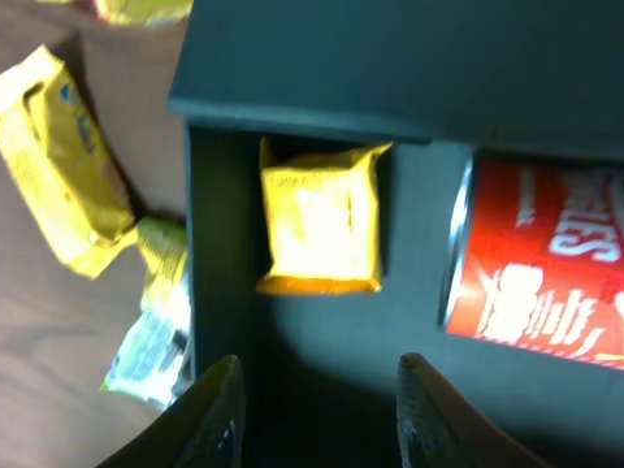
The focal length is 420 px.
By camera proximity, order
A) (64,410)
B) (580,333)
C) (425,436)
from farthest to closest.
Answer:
(64,410) → (580,333) → (425,436)

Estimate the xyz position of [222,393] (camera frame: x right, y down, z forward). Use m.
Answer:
(-0.017, 0.030, 0.080)

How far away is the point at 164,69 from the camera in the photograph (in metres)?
0.216

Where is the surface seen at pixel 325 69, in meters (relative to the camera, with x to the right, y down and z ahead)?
(0.004, -0.046, 0.119)

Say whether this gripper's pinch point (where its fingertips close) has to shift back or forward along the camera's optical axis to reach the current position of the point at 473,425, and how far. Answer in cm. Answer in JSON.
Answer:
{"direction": "back", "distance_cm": 3.3}

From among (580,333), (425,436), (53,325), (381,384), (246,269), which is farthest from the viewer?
(53,325)

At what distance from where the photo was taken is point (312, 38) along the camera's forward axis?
0.121m

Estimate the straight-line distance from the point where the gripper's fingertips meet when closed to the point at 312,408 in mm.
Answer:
170

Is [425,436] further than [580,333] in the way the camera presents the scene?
No

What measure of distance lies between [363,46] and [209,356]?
0.432 feet

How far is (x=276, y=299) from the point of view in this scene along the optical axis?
235mm

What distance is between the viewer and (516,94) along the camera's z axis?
10.5 centimetres

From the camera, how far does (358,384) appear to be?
236 millimetres

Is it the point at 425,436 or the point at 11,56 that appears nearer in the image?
the point at 425,436

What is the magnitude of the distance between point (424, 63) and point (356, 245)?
0.086 m

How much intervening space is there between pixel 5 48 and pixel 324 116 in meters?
0.229

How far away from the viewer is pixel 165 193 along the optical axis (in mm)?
238

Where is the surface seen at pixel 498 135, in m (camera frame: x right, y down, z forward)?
(0.047, -0.025, 0.105)

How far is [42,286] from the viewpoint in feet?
0.950

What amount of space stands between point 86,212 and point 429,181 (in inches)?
6.99

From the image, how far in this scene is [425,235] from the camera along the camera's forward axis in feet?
0.656

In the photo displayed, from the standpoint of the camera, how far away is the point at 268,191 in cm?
18.2

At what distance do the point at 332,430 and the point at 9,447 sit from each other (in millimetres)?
300

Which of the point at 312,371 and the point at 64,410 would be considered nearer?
the point at 312,371

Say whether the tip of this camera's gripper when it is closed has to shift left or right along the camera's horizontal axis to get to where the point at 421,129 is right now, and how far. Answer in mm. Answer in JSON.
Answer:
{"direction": "right", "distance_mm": 28}

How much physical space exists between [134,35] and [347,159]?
13.3cm

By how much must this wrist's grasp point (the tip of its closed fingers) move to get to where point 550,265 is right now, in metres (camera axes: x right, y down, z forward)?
(0.069, -0.025, 0.027)
